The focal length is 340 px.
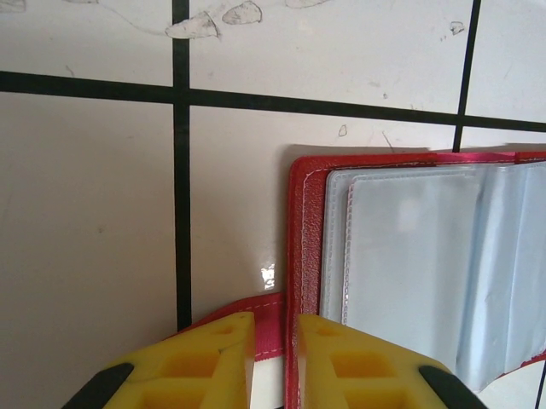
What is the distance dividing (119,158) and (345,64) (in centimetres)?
6.8

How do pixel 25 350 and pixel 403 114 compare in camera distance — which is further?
pixel 403 114

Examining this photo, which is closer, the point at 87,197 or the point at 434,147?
the point at 87,197

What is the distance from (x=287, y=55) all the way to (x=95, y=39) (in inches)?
1.81

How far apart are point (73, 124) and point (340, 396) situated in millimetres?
75

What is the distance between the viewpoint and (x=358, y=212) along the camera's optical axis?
10.5cm

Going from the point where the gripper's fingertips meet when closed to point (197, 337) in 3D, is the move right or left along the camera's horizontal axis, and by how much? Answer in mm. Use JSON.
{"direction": "left", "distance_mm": 18}

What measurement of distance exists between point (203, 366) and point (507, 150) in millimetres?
141

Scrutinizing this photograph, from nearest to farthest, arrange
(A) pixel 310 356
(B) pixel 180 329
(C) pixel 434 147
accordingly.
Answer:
(A) pixel 310 356 → (B) pixel 180 329 → (C) pixel 434 147

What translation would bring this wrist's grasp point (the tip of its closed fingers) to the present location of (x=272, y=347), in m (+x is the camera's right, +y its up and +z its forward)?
(-0.001, -0.010, 0.012)

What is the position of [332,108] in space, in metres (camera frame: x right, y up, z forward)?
(0.018, 0.029, 0.099)

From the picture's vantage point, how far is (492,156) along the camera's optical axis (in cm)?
13.0

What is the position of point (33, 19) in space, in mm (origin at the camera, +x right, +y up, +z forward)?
(-47, 37, 67)

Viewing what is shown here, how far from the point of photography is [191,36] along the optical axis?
0.260 feet

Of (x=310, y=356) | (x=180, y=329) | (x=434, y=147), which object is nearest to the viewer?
(x=310, y=356)

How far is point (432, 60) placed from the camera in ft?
0.365

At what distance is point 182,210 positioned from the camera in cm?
8.7

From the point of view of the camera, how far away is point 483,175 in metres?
0.127

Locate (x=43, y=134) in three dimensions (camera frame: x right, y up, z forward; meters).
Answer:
(-0.048, 0.015, 0.071)

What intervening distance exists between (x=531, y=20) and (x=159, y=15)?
137 mm

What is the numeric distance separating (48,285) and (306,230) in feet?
0.219

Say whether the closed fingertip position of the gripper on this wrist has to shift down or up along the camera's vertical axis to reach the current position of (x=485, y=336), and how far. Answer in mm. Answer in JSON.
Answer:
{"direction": "down", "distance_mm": 22}

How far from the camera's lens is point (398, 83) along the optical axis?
0.107m

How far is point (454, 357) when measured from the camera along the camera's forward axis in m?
0.140

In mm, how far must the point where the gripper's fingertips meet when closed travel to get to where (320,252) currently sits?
26

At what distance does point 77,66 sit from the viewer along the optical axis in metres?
0.071

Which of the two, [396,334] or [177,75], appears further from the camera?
[396,334]
